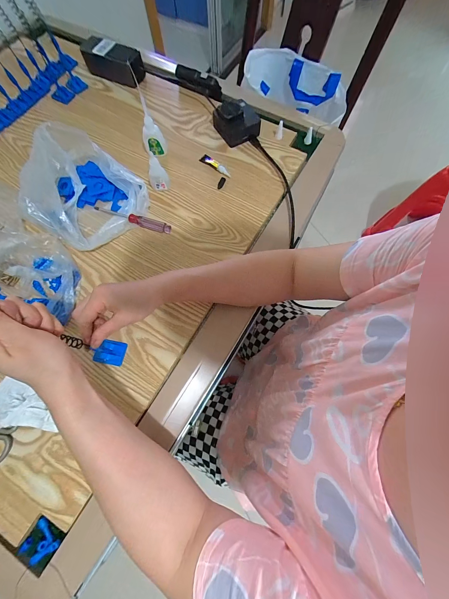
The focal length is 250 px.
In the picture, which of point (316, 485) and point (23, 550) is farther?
point (23, 550)

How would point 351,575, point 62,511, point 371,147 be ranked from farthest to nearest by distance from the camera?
point 371,147 > point 62,511 > point 351,575

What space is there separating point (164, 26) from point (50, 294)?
248.8cm

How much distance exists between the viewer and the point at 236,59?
6.354ft

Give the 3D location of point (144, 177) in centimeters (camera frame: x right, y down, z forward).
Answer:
(-16.1, -24.6, 51.5)

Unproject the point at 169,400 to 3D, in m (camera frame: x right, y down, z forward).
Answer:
(-0.149, 0.277, 0.694)

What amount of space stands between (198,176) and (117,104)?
28.3 cm

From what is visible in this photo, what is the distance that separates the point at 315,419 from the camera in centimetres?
27.0

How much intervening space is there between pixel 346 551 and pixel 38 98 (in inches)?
36.37

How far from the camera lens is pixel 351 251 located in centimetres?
30.6

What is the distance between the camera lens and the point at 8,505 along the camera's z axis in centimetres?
32.8

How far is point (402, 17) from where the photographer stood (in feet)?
2.358

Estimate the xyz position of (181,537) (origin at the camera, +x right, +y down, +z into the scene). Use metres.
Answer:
(-0.040, 0.225, 0.240)

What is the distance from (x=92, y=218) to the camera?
474mm

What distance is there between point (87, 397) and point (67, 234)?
0.920 feet

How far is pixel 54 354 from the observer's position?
234mm

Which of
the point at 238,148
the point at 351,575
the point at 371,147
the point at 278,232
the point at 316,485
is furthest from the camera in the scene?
the point at 371,147

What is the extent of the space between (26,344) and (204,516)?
0.794 ft

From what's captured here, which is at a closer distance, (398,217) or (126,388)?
(126,388)

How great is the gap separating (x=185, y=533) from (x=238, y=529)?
0.051 m

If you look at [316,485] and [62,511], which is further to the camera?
[62,511]

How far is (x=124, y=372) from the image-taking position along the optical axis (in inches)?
15.03

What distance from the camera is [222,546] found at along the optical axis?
0.740 ft
